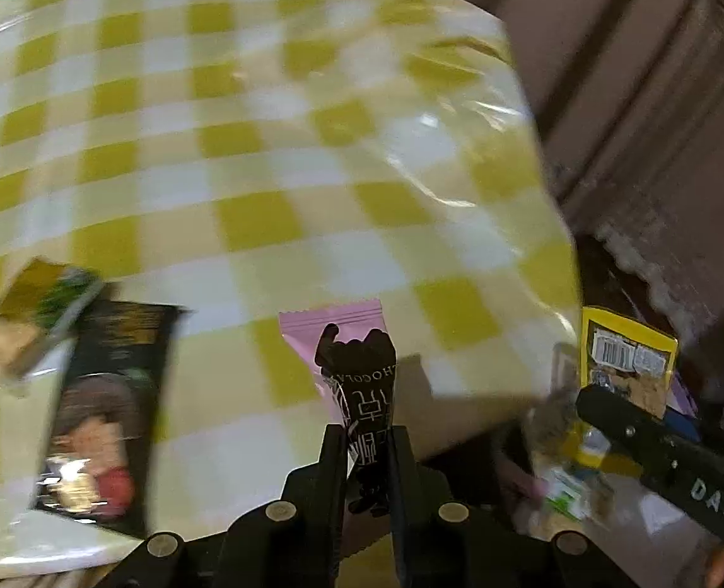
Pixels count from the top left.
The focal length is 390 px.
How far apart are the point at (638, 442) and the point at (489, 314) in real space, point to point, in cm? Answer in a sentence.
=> Taking depth into account, the point at (638, 442) and the point at (489, 314) are 16.6 cm apart.
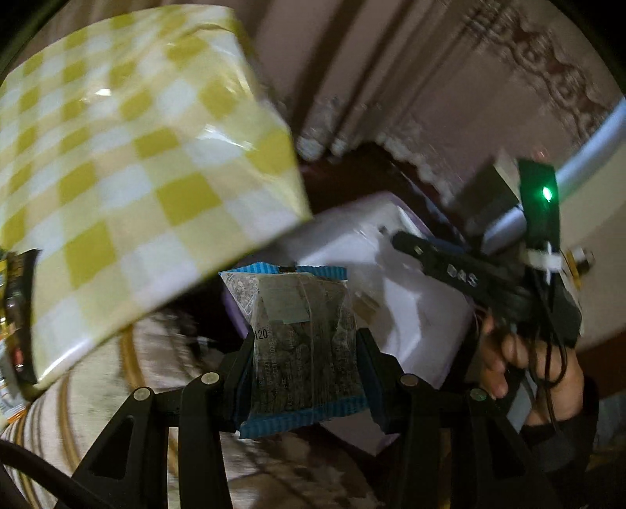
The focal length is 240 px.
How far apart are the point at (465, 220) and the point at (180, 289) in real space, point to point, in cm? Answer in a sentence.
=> Taking depth into account, the point at (465, 220) and the point at (180, 289) are 166.5 cm apart.
